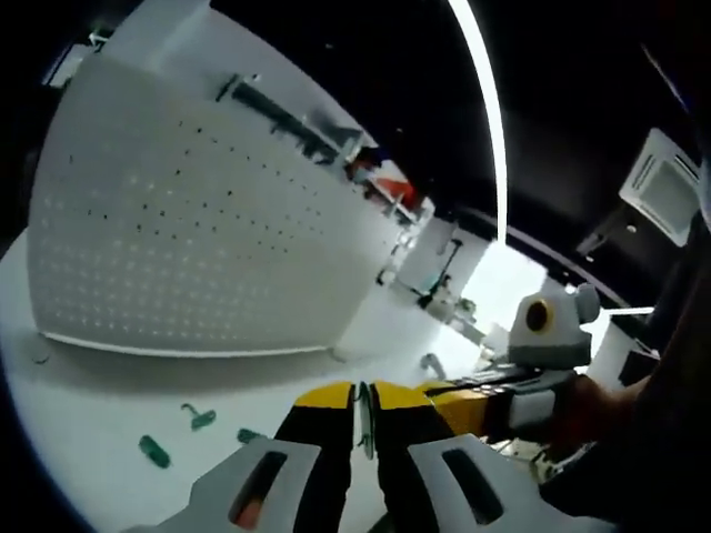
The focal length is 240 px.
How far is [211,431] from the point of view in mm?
218

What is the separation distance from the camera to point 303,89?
2211 millimetres

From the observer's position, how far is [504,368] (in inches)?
6.72

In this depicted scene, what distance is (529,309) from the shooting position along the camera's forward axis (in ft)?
0.510

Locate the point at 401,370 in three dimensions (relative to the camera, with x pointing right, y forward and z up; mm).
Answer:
(141, 715, -322)

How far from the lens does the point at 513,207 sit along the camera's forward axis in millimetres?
3397

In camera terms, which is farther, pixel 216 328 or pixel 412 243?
pixel 412 243

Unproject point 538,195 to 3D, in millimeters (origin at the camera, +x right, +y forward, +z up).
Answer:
(2661, 2616, 1117)

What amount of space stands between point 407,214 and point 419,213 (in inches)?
29.11

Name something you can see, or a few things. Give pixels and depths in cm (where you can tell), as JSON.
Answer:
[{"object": "hook assembly", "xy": [362, 413]}, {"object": "white perforated mounting plate", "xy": [189, 257], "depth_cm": 25.6}]

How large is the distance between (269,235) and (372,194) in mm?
3676

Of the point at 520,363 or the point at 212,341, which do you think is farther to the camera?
the point at 212,341

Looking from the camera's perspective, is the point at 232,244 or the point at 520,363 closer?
the point at 520,363

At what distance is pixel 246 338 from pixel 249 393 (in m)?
0.109

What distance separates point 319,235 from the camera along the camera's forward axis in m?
0.408

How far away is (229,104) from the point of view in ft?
5.688

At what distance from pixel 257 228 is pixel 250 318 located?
0.167 m

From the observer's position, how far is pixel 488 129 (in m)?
2.075
